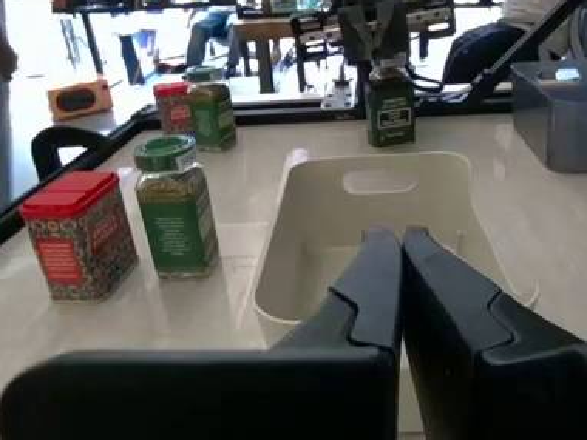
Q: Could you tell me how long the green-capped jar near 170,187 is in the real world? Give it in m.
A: close to 0.116 metres
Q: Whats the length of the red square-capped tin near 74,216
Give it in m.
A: My estimate is 0.101 metres.
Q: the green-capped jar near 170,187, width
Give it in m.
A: It measures about 0.049 metres.
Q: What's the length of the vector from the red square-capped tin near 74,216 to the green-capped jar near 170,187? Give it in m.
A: roughly 0.071 metres
